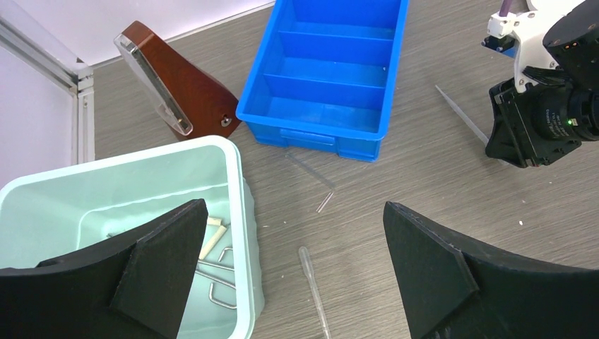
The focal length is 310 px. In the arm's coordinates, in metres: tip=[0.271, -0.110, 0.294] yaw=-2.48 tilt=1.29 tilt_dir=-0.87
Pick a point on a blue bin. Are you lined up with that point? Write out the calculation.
Blue bin: pixel (317, 100)
Where the gripper would land if lowered vertically: (327, 268)
Gap right in the image ≈ -0.005 m
Gap up in the image ≈ 0.252 m
Image right, in the arm's axes = (cos(yaw), sin(yaw)) = (cos(-2.48), sin(-2.48)) = (-0.789, -0.614)
Image up, in the arm's axes = (-sin(yaw), cos(yaw)) = (0.614, -0.789)
Move = gap right × image right + gap up × image up = -0.005 × (-0.789, -0.614) + 0.252 × (0.614, -0.789) = (0.159, -0.196) m
New position = tip + move = (0.271, -0.110) + (0.159, -0.196) = (0.430, -0.306) m
Length of the move = √(0.159² + (-0.196)²) = 0.252 m
Lined up (within 0.02 m)? 0.252 ≥ 0.02, so no
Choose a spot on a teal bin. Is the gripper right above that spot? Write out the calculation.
Teal bin: pixel (75, 204)
Where the gripper would land if lowered vertically: (327, 268)
Gap right in the image ≈ -0.334 m
Gap up in the image ≈ 0.082 m
Image right, in the arm's axes = (cos(yaw), sin(yaw)) = (cos(-2.48), sin(-2.48)) = (-0.789, -0.614)
Image up, in the arm's axes = (-sin(yaw), cos(yaw)) = (0.614, -0.789)
Move = gap right × image right + gap up × image up = -0.334 × (-0.789, -0.614) + 0.082 × (0.614, -0.789) = (0.314, 0.140) m
New position = tip + move = (0.271, -0.110) + (0.314, 0.140) = (0.585, 0.030) m
Length of the move = √(0.314² + 0.140²) = 0.344 m
Lined up (within 0.02 m)? 0.344 ≥ 0.02, so no
